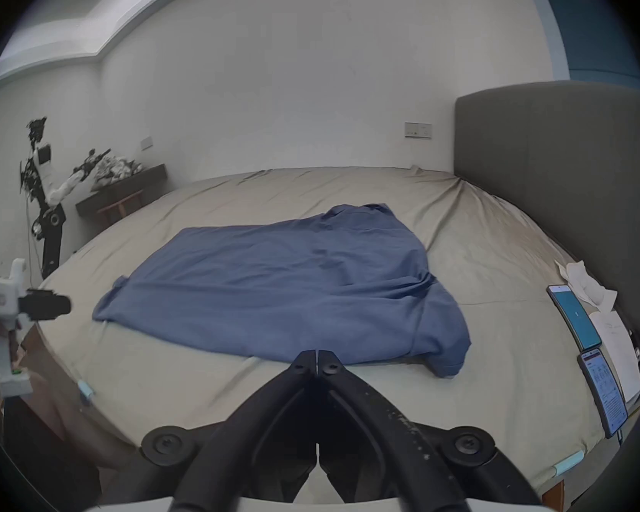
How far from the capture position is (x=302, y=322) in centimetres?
28.5

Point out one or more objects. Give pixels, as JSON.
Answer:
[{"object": "headboard", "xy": [557, 187]}]

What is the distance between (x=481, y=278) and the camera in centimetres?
32.9

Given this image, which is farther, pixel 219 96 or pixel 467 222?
pixel 219 96

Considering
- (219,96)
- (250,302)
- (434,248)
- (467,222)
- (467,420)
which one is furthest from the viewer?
(219,96)

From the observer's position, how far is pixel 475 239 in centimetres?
44.6

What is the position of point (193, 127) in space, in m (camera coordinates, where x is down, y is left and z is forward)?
(-0.990, 0.970, 1.294)

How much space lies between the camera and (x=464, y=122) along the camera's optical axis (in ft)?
2.942

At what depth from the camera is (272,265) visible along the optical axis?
1.377 ft

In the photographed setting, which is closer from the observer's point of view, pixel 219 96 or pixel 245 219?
pixel 245 219

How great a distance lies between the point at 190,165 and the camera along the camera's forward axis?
4.823ft

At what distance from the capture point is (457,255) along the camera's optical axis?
39.9 cm

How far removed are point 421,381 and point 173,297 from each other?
1.398 feet

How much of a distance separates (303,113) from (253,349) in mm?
1387

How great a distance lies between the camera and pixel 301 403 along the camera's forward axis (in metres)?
0.072

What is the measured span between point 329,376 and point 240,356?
0.213 meters

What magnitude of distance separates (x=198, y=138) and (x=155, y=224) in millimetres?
980

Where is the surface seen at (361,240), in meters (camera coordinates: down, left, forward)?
(-0.035, -0.091, 0.476)
